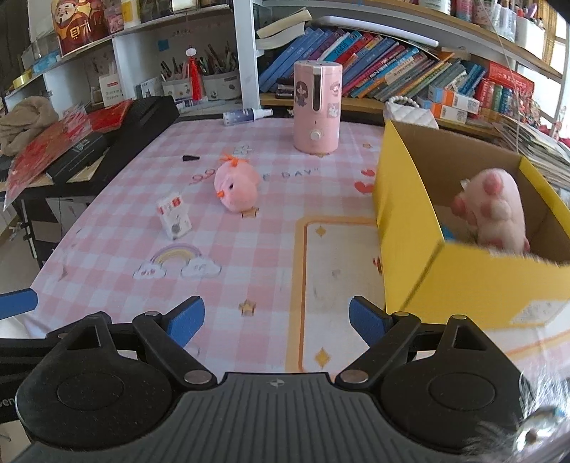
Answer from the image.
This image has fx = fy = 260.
Input: Estimate the distance between the camera and the pink plush paw at <493, 211>. In m, please.
Output: 0.200 m
Input: Estimate the distance between the camera and the yellow cardboard box at <463, 281>. In m, please.
Output: 0.153 m
Input: Estimate the distance between the camera and the tall pink canister at <316, 106>. In m, please.
Output: 0.390 m
Input: Estimate the distance between the camera and the surface at <157, 263>. In m, please.
Output: 0.287 m
Input: Estimate the distance between the camera and the surface at <306, 37>. In m, please.
Output: 0.524 m
Input: Estimate the distance between the camera and the surface at <434, 160>. In m, please.
Output: 0.300 m
Input: Find the distance between the surface at <54, 314> and the camera. In m, please.
Output: 0.230 m
